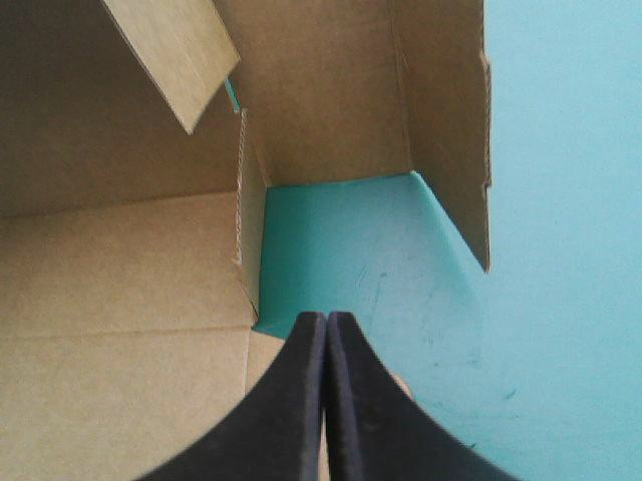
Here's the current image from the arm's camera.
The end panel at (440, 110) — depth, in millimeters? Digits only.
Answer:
246
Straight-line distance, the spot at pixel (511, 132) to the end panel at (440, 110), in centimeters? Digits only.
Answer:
10.0
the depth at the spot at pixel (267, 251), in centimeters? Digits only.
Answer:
32.6
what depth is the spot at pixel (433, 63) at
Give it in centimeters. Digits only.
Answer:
23.4
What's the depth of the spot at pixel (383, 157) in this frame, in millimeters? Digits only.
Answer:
323
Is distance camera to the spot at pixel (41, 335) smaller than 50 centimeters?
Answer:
Yep.
